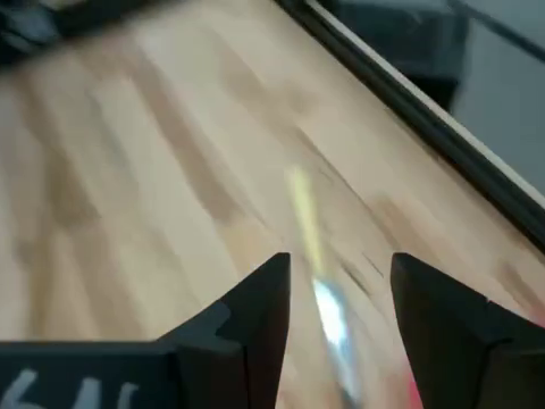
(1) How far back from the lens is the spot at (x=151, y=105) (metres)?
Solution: 0.447 m
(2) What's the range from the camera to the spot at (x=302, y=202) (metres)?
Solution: 0.352 m
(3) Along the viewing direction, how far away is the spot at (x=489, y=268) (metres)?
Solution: 0.292 m
